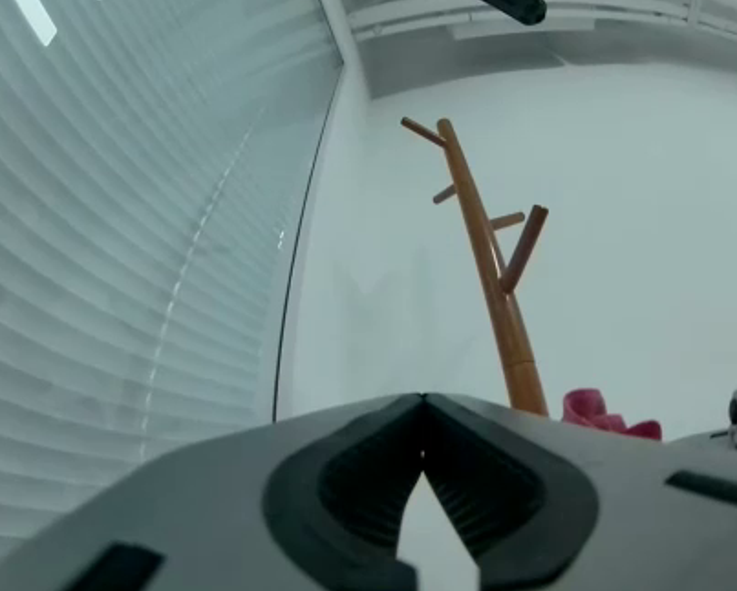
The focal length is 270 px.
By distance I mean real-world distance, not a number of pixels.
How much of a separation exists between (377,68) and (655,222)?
1440mm

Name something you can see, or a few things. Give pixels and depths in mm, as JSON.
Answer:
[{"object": "cloth", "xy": [587, 408], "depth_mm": 151}, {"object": "pole", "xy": [487, 273], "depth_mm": 276}]

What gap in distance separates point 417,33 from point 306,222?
142.1 cm

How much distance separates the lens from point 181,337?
26.1 centimetres

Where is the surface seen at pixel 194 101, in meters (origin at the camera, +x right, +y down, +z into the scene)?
(-0.228, -0.231, 0.276)

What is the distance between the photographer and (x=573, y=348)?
47.1cm

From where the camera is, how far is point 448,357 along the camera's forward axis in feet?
1.879

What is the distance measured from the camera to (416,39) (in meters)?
1.100

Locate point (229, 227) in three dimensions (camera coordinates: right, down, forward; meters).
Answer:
(-0.177, -0.081, 0.332)

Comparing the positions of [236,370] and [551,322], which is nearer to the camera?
[236,370]

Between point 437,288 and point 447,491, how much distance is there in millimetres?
570

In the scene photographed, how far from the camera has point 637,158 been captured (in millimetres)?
542

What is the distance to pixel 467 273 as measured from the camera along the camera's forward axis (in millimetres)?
625

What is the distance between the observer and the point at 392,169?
2.765ft

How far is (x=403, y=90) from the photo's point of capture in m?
1.035

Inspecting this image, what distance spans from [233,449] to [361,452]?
35 millimetres

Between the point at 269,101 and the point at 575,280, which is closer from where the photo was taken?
the point at 269,101
